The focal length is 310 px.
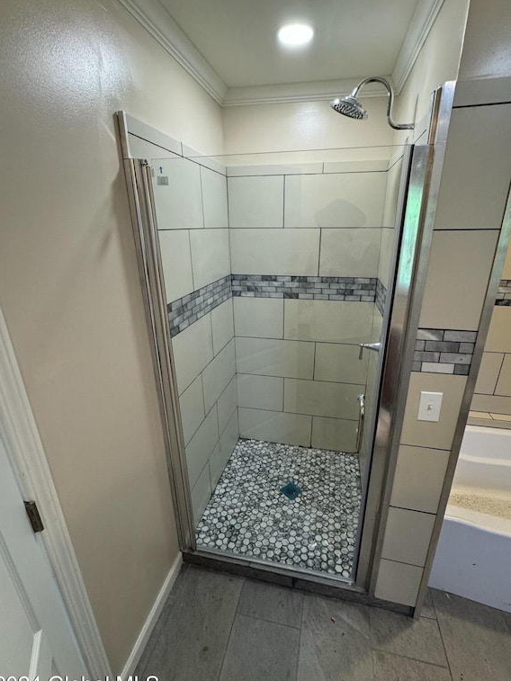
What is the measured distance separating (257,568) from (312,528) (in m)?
0.37

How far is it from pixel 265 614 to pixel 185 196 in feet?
6.24

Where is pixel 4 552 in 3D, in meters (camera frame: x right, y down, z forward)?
(-0.53, 0.45, 0.67)

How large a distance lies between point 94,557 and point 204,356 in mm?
959

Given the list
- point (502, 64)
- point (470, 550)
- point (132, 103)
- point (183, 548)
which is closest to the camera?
point (502, 64)

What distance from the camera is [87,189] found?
0.88 m

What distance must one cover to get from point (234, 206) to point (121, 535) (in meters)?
1.72

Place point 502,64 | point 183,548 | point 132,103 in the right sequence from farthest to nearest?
point 183,548 → point 132,103 → point 502,64

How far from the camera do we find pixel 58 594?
851 millimetres

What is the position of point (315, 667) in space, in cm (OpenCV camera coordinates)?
(23, 126, 120)

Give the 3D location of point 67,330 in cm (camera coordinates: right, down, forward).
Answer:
(-50, -3, 83)

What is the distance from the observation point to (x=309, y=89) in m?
1.61

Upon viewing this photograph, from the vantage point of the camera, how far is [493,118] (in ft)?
2.41

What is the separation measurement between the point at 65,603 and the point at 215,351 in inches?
48.1

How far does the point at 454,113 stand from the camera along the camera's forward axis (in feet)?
2.45

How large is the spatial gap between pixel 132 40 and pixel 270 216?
989mm

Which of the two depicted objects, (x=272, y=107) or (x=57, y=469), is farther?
(x=272, y=107)

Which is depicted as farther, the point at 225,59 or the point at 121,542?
the point at 225,59

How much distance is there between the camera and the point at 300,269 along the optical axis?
6.23 feet

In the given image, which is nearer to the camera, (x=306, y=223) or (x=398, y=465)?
(x=398, y=465)

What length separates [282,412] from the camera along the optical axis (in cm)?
229

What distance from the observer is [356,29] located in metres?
1.16

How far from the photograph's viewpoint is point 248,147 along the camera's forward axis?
1818 millimetres
